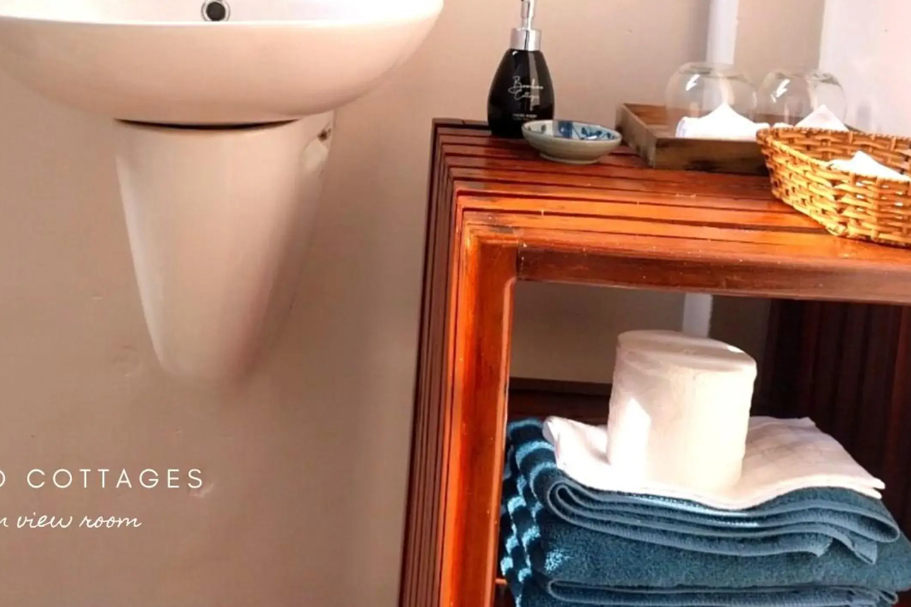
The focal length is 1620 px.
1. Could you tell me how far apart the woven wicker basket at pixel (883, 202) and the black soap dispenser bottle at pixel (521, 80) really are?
49 cm
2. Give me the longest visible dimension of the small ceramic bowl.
10 cm
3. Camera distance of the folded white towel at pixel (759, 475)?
146 cm
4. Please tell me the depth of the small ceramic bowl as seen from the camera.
161 cm
